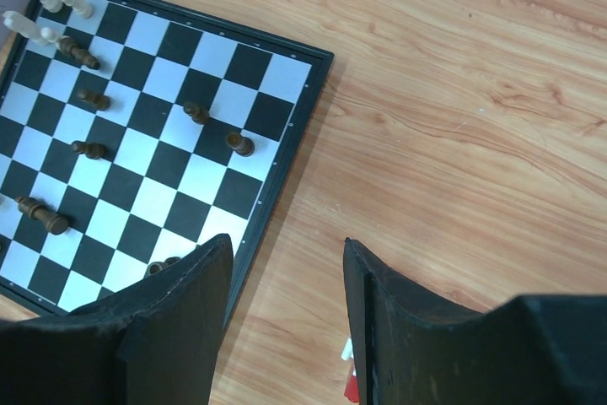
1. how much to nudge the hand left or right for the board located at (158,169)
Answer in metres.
Left by 0.123 m
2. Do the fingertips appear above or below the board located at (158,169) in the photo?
Below
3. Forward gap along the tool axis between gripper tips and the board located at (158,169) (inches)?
Around 5.8 in
